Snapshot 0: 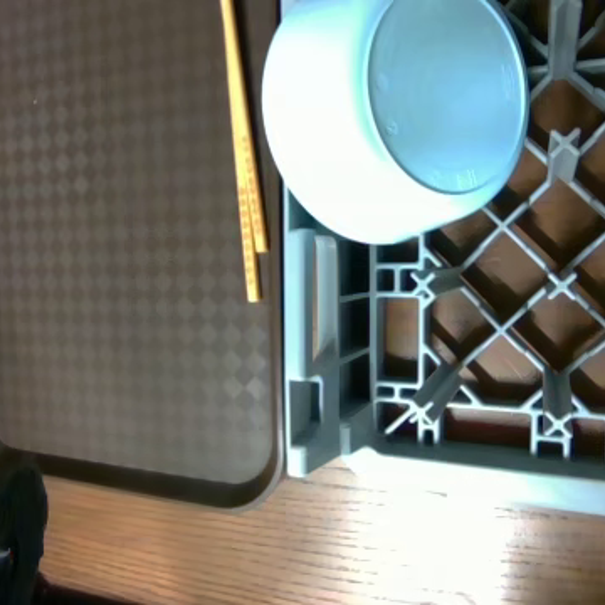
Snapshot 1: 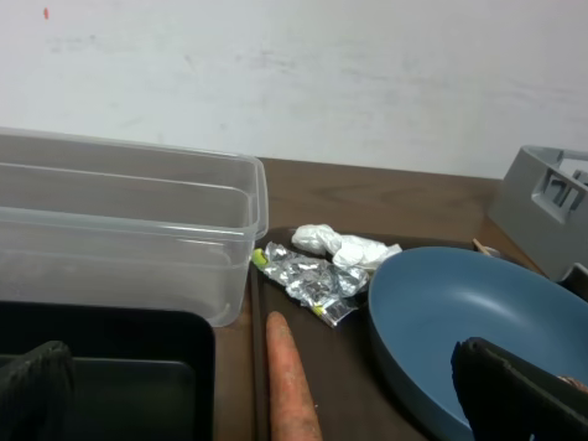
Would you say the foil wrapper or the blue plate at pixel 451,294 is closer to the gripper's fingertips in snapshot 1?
the foil wrapper

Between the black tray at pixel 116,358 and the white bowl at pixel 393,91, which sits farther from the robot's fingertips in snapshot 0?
the black tray

